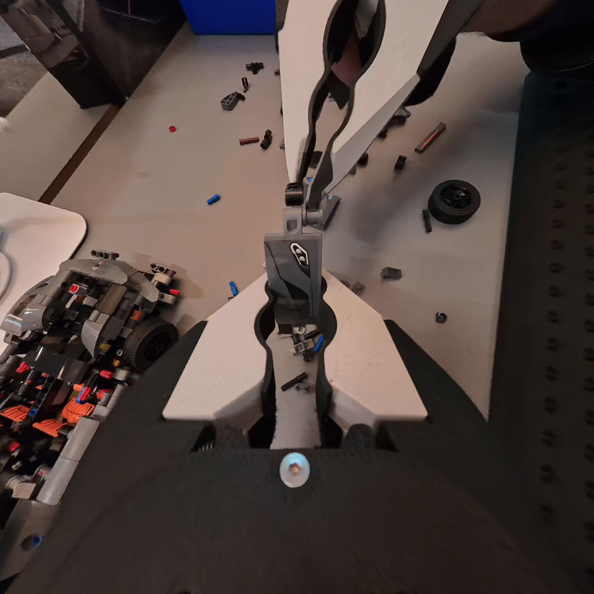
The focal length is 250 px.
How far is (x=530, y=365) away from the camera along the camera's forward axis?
182mm

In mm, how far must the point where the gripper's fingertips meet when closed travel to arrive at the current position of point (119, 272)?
151

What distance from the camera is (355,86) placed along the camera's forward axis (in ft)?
0.352

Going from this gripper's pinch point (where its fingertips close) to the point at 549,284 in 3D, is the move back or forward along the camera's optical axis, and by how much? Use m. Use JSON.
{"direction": "forward", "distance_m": 0.046}

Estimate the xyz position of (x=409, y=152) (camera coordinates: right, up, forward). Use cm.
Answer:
(12.6, 16.1, 27.8)

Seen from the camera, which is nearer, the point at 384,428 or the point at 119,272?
the point at 384,428

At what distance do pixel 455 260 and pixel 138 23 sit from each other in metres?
0.509

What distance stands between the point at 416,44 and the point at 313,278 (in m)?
0.102

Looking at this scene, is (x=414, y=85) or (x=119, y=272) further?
(x=119, y=272)

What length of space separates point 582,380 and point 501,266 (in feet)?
0.332

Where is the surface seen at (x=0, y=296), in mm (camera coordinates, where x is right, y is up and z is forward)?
(-307, 1, 258)

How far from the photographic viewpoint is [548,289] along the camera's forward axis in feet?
0.642

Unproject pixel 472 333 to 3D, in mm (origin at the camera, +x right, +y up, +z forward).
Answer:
(147, -31, 209)

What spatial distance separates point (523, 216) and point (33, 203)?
0.531 metres

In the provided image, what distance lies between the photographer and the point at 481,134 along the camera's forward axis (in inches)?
10.85

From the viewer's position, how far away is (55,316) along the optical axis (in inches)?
7.80

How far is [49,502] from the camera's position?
15.2 centimetres

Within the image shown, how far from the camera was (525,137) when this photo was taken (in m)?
0.257

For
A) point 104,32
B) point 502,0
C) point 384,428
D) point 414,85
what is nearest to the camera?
point 384,428

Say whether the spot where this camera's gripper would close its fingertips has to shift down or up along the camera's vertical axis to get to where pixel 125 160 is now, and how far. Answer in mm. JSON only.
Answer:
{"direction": "up", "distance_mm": 158}

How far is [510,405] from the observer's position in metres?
0.179

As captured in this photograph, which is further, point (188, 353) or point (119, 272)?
point (119, 272)

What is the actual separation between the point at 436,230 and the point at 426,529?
0.254 m

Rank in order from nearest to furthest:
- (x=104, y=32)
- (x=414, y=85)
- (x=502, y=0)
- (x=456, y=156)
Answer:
(x=414, y=85), (x=502, y=0), (x=456, y=156), (x=104, y=32)

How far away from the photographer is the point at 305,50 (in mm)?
106

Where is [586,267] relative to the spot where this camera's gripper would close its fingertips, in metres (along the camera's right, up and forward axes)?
(0.229, 0.008, 0.046)

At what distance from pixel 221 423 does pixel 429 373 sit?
6.0 cm
